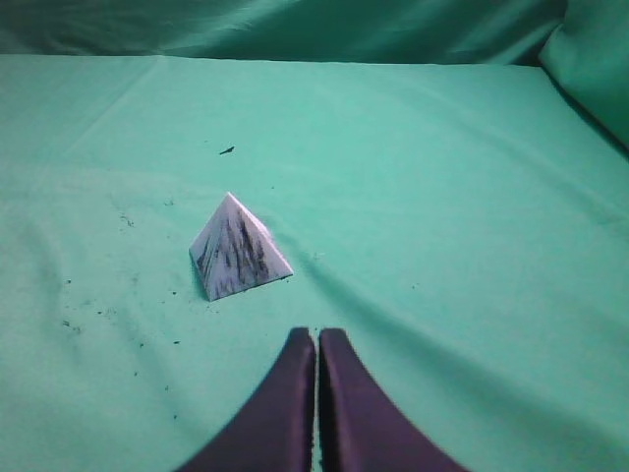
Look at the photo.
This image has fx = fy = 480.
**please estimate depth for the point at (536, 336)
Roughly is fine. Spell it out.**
Twenty-seven centimetres.

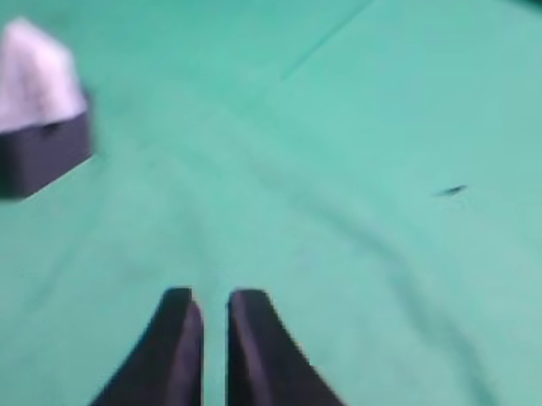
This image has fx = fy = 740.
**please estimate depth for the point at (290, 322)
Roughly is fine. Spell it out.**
Forty-five centimetres.

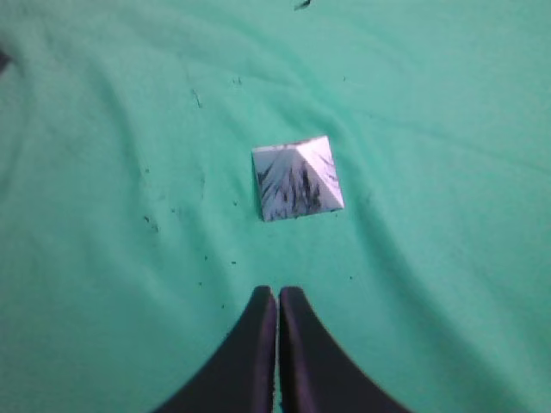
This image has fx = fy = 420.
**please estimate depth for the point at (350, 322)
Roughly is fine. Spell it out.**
Twenty-nine centimetres.

